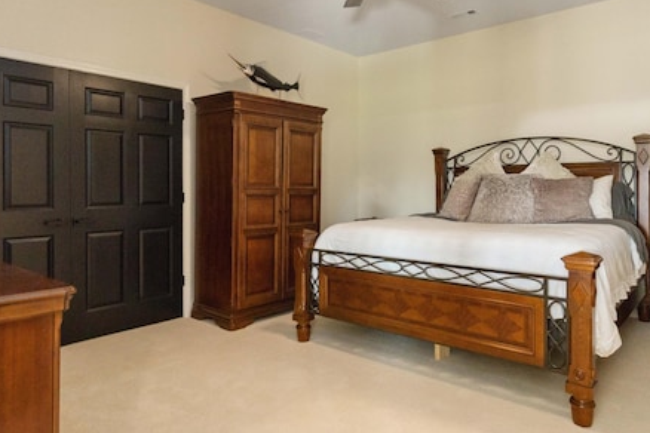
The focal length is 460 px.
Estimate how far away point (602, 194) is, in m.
3.748
